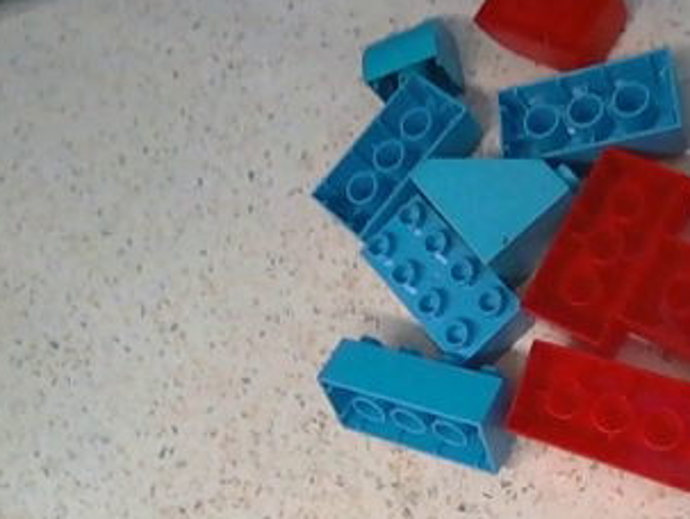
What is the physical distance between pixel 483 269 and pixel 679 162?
0.080 m

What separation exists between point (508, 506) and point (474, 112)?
15.5 centimetres

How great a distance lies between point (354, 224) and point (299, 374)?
0.210 ft

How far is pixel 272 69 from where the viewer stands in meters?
0.417

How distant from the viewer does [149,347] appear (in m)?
0.398

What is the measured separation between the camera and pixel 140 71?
18.07 inches

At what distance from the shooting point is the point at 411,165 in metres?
0.341

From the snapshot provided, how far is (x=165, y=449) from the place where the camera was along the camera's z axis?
1.234 ft

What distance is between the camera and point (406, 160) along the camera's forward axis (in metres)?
0.339

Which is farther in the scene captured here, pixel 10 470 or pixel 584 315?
pixel 10 470

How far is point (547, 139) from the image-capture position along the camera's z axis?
314mm

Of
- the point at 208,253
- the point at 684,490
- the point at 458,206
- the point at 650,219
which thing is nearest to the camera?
the point at 684,490

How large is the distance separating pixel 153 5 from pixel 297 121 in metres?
0.126

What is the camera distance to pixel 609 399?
0.272m

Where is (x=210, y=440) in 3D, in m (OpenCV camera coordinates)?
(-0.054, 0.074, 0.367)

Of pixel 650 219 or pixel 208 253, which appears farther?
pixel 208 253

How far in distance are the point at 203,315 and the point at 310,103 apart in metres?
0.104

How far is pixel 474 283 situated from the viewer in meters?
0.311

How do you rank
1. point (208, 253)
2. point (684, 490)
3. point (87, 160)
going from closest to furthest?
point (684, 490) → point (208, 253) → point (87, 160)

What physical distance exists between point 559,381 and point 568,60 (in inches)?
4.70

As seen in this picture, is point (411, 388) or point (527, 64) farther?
point (527, 64)

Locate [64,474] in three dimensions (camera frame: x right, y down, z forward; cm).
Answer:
(-12.1, 9.4, 39.8)

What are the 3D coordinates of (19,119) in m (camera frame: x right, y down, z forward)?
(-0.172, -0.074, 0.493)
